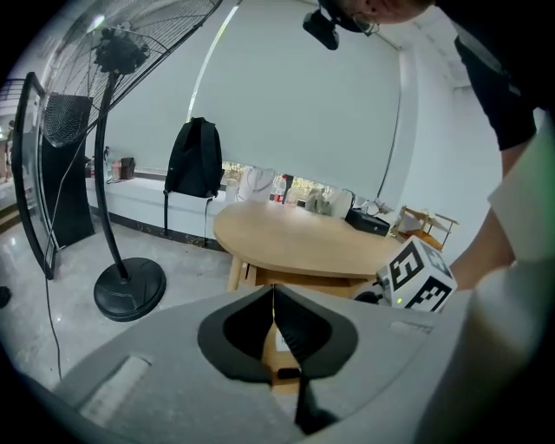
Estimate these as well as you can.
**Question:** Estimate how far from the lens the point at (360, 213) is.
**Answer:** 730 mm

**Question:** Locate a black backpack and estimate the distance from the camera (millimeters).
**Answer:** (193, 159), 691 mm

